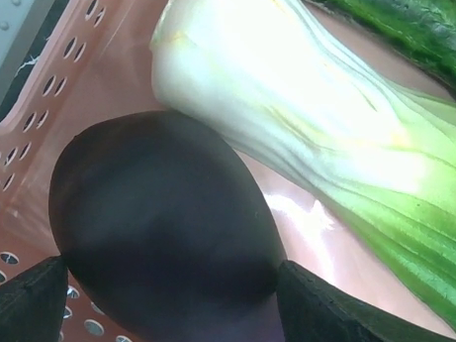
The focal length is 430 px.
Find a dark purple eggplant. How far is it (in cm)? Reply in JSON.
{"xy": [168, 240], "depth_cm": 13.6}
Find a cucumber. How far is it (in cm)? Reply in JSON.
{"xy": [427, 17], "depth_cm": 15.7}
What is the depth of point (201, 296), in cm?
14.2
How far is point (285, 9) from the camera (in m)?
0.14
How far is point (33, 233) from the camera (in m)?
0.18
